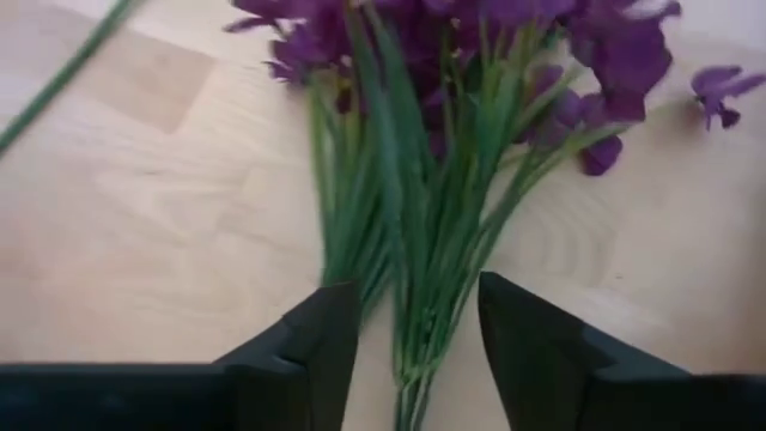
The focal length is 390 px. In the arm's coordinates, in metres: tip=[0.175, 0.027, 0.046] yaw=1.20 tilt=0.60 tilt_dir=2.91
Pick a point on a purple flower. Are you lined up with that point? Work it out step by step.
Purple flower: at (719, 84)
Where the gripper would land, going straight down: (422, 290)
Gap right in the picture ≈ 0.146 m
Gap up in the picture ≈ 0.100 m
Picture right, in the arm's axes = (cos(yaw), sin(yaw)) = (cos(1.20), sin(1.20)) = (0.362, 0.932)
Picture up, in the arm's axes = (-sin(yaw), cos(yaw)) = (-0.932, 0.362)
Move = gap right · picture right + gap up · picture up = 0.146 · (0.362, 0.932) + 0.100 · (-0.932, 0.362) = (-0.040, 0.172) m
New position = tip + move = (0.175, 0.027) + (-0.040, 0.172) = (0.135, 0.199) m
Distance to move = √((-0.040)² + 0.172²) = 0.177 m
Lined up (within 0.02 m)? 0.177 ≥ 0.02, so no
